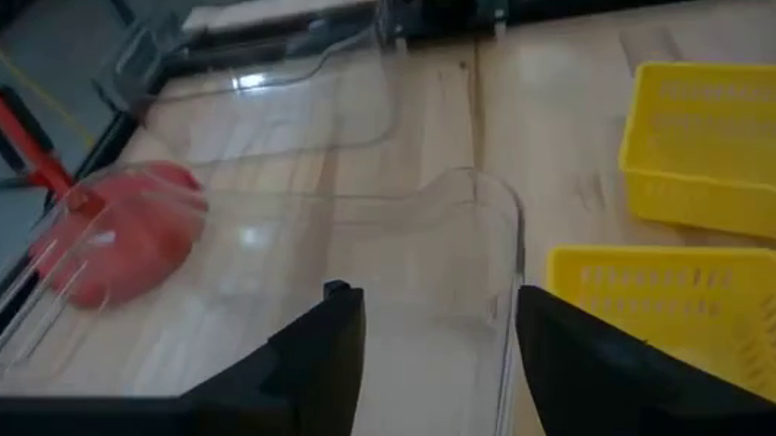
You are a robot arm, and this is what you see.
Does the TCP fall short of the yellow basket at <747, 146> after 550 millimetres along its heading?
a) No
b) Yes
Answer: a)
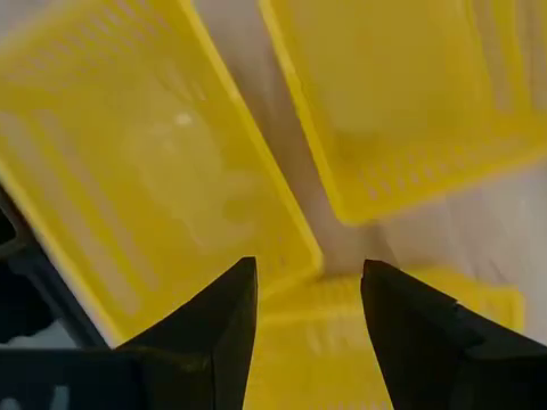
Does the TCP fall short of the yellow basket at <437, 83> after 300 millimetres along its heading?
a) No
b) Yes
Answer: a)
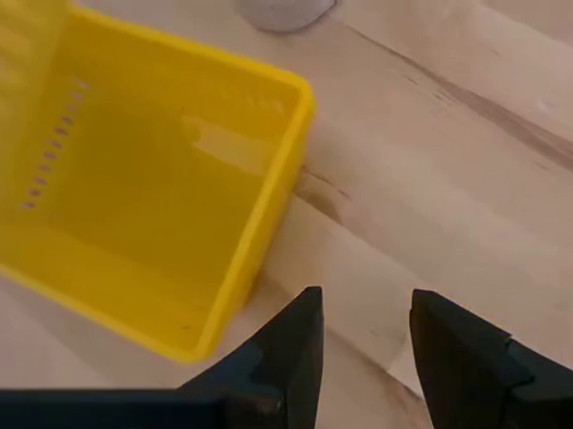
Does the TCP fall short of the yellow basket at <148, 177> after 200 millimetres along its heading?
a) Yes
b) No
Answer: b)
